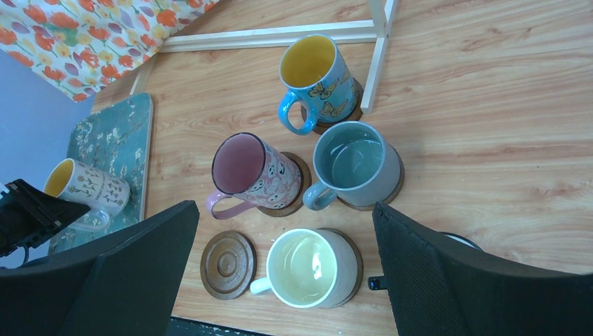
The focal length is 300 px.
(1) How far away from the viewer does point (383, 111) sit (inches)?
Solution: 18.3 in or so.
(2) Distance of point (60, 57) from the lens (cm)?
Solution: Estimated at 63.5 cm.
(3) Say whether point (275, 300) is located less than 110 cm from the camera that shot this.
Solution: Yes.
